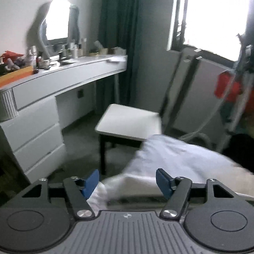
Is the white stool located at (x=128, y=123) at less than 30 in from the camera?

nope

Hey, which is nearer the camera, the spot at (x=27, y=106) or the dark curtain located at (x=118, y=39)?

spot at (x=27, y=106)

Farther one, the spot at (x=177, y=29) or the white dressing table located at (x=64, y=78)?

spot at (x=177, y=29)

